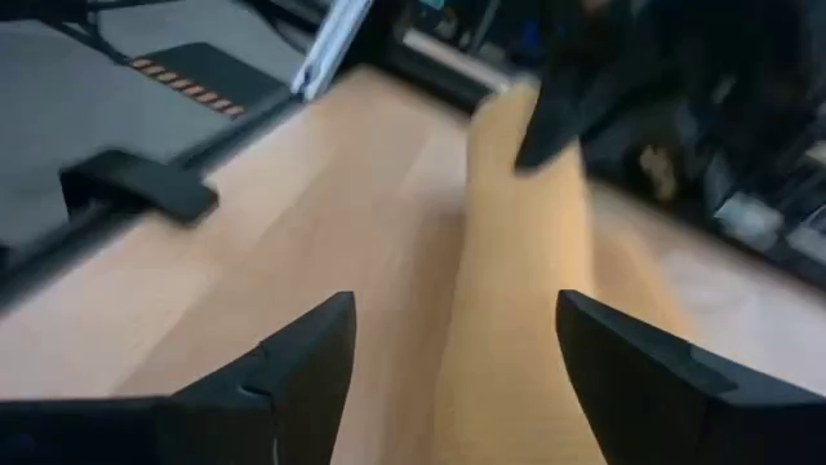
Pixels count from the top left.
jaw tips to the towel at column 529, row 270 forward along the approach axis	2 inches
